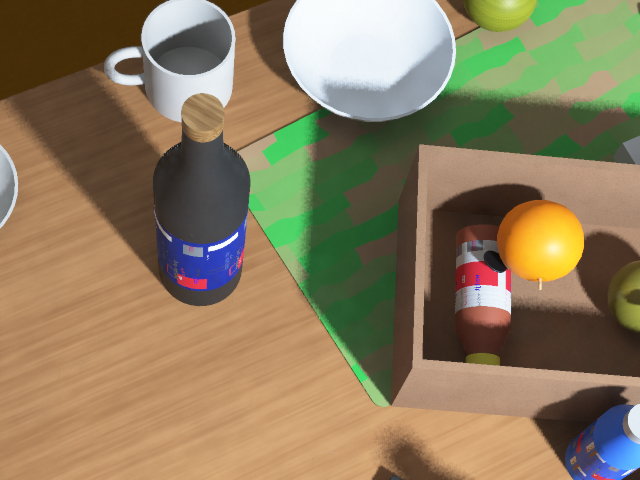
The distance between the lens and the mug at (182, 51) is 124.0 cm.
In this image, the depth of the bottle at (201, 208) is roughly 96.2 cm.
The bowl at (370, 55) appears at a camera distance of 125.5 cm.
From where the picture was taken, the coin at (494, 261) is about 112.2 cm away.
